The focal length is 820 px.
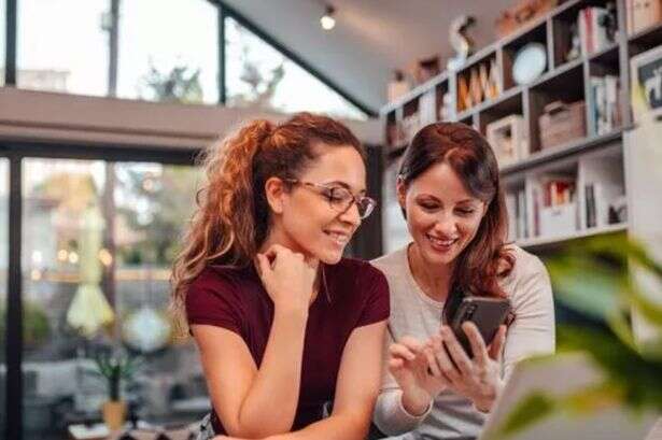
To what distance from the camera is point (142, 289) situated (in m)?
5.32

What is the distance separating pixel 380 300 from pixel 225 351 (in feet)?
1.05

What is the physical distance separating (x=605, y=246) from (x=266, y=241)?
115cm

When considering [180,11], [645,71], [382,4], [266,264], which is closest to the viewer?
[266,264]

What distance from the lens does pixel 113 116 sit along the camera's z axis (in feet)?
16.6

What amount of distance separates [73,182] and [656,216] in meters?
3.63

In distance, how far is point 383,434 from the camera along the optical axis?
1.48 metres

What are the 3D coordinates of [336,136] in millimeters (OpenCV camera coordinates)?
(10, -149, 1461)

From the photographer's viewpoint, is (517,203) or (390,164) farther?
(390,164)

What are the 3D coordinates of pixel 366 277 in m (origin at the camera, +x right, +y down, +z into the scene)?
(0.07, 0.11, 1.51)

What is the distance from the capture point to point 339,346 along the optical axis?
1428 mm

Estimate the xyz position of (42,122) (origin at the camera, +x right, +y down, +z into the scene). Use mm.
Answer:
(-1709, -580, 4863)

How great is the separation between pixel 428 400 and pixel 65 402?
14.0 feet

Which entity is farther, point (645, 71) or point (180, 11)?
point (180, 11)

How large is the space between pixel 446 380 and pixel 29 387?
4323 millimetres

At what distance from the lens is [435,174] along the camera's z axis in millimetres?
1611

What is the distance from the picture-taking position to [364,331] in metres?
1.43

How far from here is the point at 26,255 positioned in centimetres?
504

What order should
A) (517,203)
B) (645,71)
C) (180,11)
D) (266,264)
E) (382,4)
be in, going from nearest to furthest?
(266,264) → (645,71) → (517,203) → (382,4) → (180,11)

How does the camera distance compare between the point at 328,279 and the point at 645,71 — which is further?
the point at 645,71

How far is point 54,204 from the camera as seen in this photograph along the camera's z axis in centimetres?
519

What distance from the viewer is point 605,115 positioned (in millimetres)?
3311

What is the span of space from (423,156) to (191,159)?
393 centimetres
